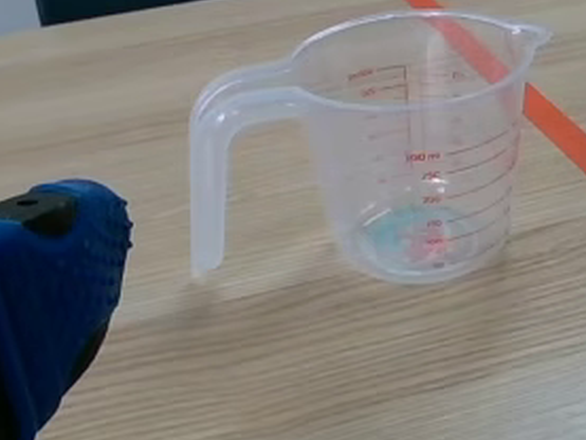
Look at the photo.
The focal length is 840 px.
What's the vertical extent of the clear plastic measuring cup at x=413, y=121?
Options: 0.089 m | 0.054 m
0.089 m
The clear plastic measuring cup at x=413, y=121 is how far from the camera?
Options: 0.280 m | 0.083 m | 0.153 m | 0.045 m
0.280 m
